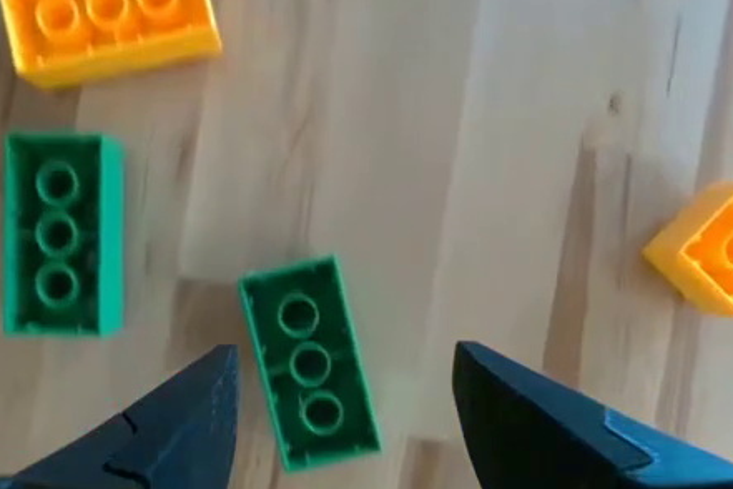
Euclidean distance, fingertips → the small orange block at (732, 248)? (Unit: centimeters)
14 centimetres
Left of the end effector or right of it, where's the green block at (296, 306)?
left
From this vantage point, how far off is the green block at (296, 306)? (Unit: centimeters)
17 centimetres
